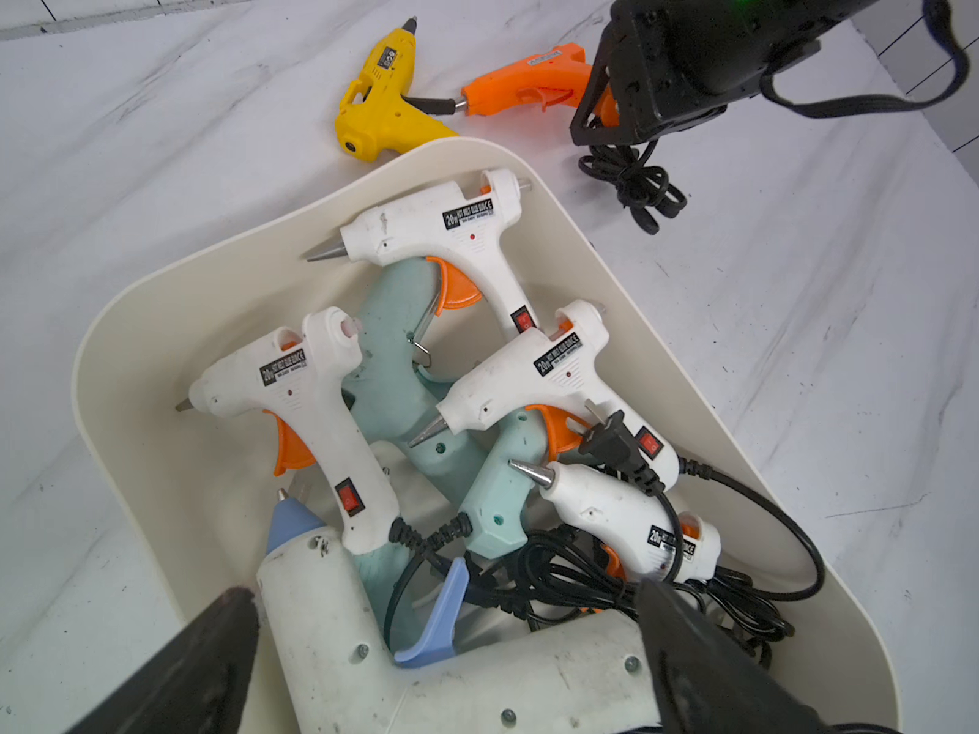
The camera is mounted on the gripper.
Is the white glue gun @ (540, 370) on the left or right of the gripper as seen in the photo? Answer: right
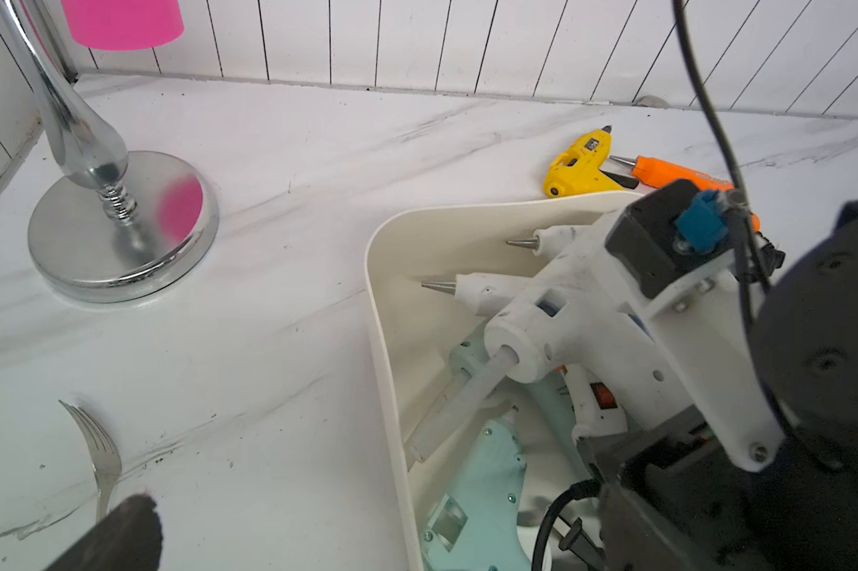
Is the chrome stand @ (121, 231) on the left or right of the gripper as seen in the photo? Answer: left
